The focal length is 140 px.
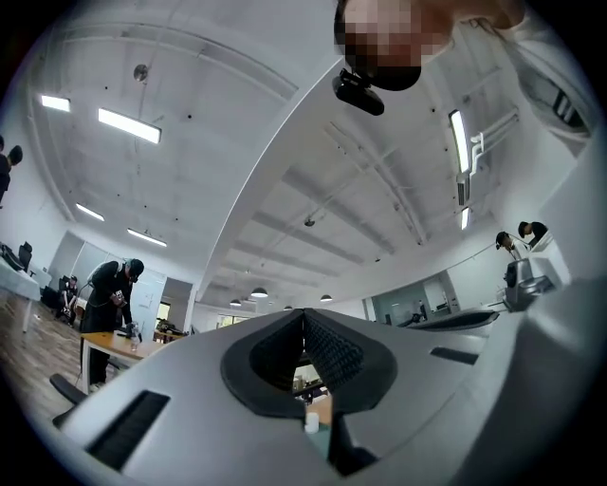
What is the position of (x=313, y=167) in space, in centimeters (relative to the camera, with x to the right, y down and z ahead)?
(19.9, -135.9, 246.8)

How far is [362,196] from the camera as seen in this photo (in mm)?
3035

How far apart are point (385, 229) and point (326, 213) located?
2157 millimetres

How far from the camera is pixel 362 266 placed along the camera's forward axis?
614.3 cm

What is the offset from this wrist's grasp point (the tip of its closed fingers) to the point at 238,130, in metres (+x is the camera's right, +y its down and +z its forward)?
(-1.018, -1.804, 1.716)

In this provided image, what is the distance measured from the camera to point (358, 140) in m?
1.803

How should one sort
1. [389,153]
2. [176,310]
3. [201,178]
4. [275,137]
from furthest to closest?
[176,310] → [201,178] → [389,153] → [275,137]

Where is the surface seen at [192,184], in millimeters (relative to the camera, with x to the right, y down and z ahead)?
(-2377, -1221, 2527)

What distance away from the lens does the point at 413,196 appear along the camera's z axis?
280.0 centimetres

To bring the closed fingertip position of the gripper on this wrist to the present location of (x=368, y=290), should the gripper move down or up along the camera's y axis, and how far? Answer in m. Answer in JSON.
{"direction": "down", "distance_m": 2.056}

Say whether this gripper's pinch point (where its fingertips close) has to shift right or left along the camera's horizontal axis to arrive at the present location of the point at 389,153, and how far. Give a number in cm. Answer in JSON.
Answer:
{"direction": "right", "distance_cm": 139.7}

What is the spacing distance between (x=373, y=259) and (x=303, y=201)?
4371 millimetres

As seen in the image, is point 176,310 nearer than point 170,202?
No

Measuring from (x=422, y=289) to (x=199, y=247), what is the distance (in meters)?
8.910

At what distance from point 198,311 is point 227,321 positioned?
1614 millimetres

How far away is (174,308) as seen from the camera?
470.4 centimetres

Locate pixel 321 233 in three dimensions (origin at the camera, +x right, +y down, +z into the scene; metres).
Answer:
(0.584, -0.250, 4.297)

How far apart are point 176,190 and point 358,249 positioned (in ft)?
19.128

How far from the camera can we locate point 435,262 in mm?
4034

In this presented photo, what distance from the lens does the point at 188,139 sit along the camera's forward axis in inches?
69.08

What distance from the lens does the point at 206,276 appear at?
277.1 cm

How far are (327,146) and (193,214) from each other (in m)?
3.568

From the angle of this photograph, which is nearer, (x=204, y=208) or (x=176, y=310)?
(x=204, y=208)

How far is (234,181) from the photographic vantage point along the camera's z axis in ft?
8.638

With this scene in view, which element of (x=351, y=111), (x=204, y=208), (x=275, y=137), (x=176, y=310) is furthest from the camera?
(x=176, y=310)

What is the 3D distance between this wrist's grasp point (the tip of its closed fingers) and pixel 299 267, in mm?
5614

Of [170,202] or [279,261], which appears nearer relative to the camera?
[170,202]
